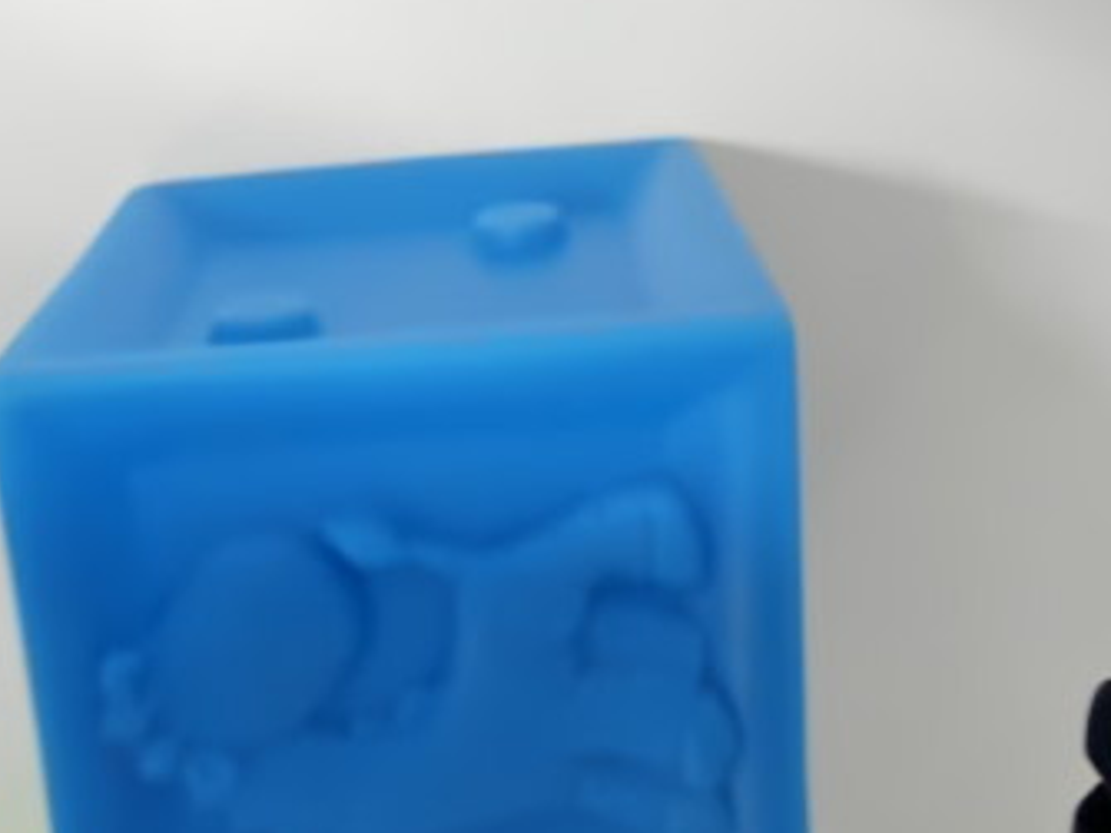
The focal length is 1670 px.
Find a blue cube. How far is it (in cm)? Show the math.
Position in the image: (399, 466)
Edge pixels: (24, 624), (798, 563)
Size in the image = sqrt((798 - 24)**2 + (624 - 563)**2) = 776 px
True size ~ 5.4 cm
Distance = focal length * true size / size in the image = 1670 * 5.4 / 776 = 11.6 cm
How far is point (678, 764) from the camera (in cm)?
11.9
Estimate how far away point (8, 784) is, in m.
0.176
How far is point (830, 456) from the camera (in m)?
0.166
